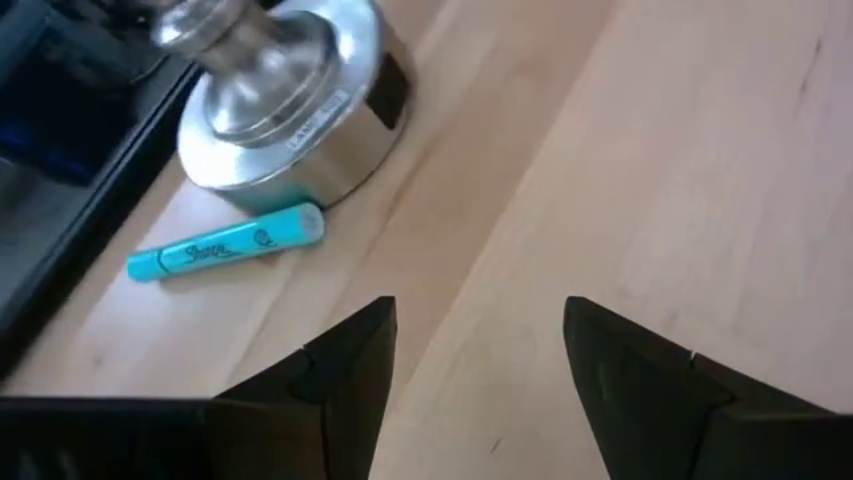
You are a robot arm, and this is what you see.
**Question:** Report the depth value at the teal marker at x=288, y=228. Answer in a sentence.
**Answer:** The camera is separated from the teal marker at x=288, y=228 by 19.1 centimetres.

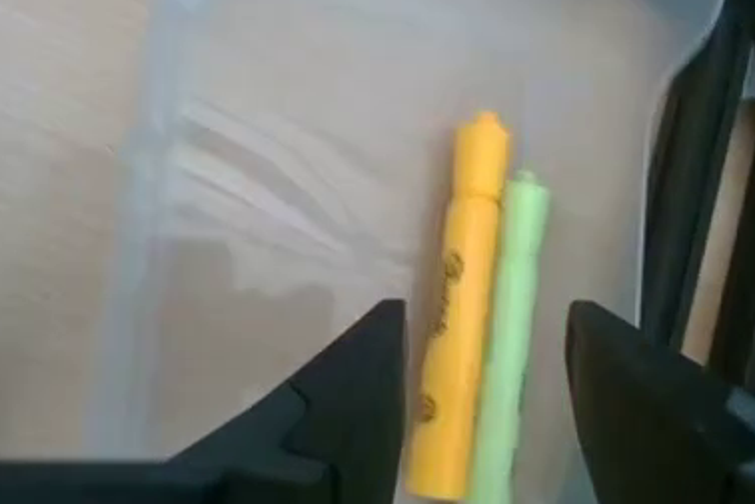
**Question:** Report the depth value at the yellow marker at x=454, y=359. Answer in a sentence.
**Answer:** The camera is separated from the yellow marker at x=454, y=359 by 20.1 centimetres.

